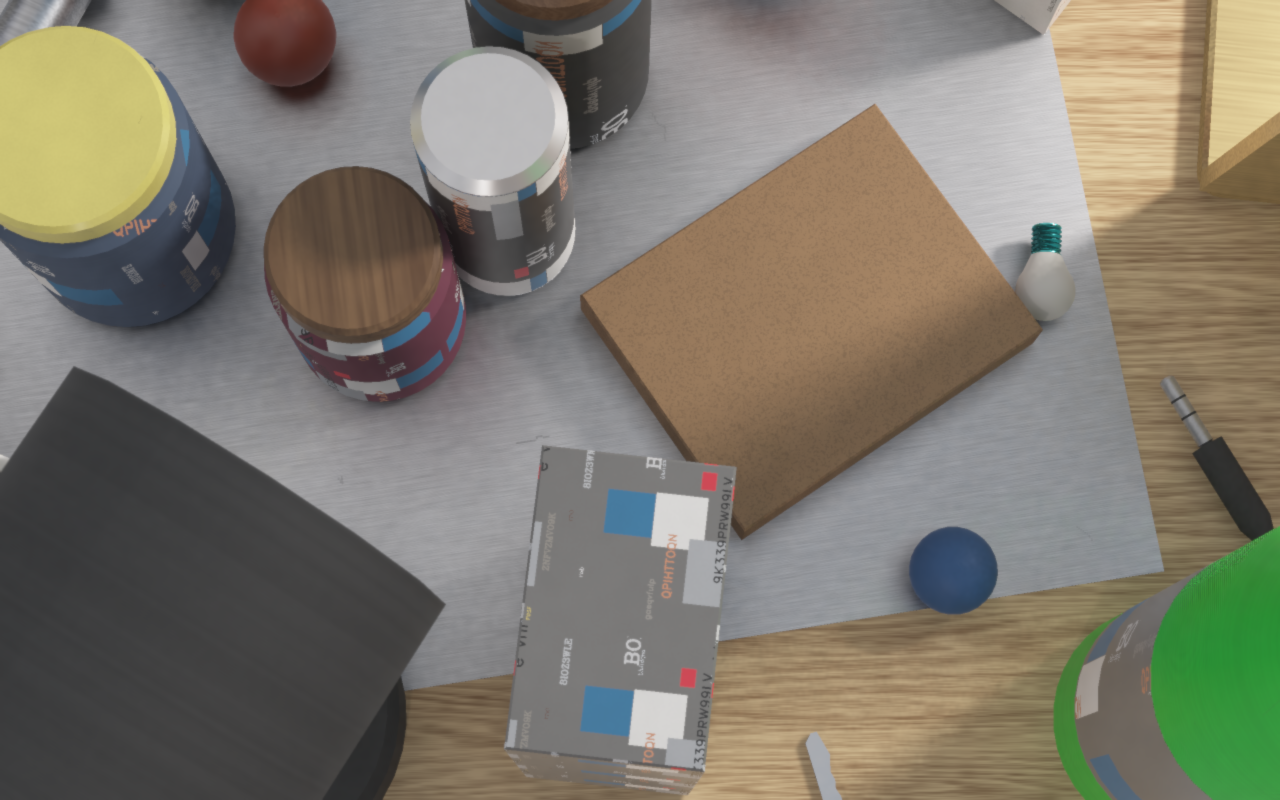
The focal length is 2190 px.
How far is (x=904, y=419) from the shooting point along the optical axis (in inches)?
32.49

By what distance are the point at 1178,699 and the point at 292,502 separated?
13.35 inches

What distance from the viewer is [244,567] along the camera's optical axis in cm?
39.0

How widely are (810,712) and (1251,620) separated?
26.2 centimetres

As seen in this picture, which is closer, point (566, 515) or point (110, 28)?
point (566, 515)

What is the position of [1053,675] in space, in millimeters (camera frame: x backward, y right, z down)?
(-828, 156, 104)

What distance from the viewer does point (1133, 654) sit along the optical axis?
27.64 inches

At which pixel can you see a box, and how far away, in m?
(810, 317), 0.834 m

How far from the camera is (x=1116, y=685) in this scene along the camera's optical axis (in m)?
0.720

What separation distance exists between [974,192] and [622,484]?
0.263 m

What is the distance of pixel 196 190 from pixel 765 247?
0.215 metres

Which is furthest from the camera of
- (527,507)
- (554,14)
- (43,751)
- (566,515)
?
(527,507)

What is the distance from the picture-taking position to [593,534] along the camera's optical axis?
0.670 metres

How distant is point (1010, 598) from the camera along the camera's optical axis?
834mm

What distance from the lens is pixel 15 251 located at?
30.24 inches

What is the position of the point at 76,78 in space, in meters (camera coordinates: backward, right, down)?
(-0.748, -0.193, -0.110)

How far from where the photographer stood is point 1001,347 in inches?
32.75

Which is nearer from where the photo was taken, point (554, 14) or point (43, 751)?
point (43, 751)

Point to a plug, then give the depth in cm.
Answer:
(1221, 468), 83.3 cm
